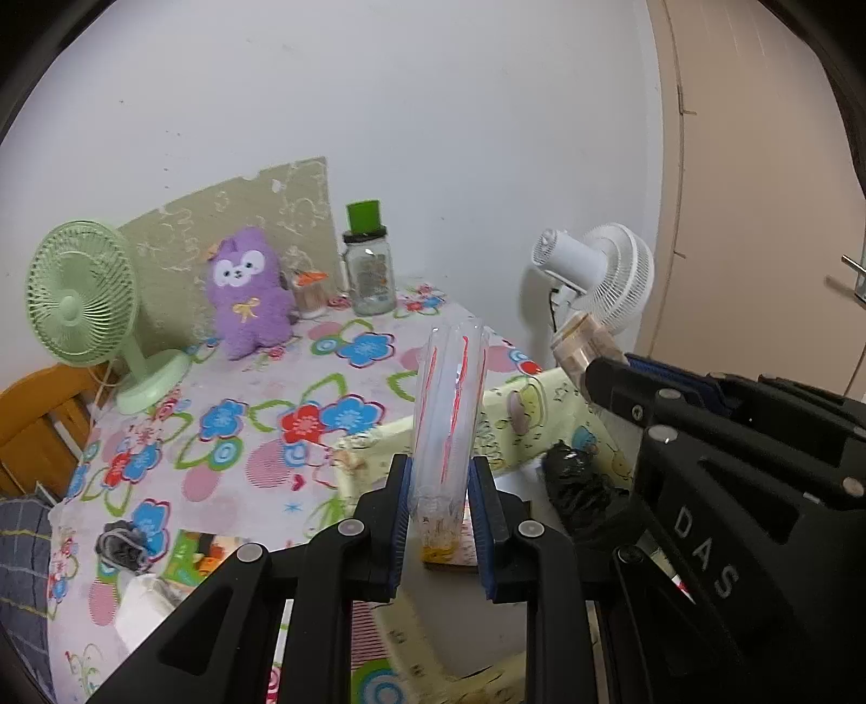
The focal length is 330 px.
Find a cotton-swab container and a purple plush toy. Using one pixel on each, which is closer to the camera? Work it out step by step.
Cotton-swab container: at (449, 389), depth ≈ 12.8 cm
Purple plush toy: at (248, 297), depth ≈ 44.6 cm
Comparison: 12.8 < 44.6
Answer: cotton-swab container
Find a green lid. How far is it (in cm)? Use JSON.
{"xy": [365, 218], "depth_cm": 45.7}
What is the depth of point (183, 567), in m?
0.173
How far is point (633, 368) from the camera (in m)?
0.103
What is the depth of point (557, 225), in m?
0.770
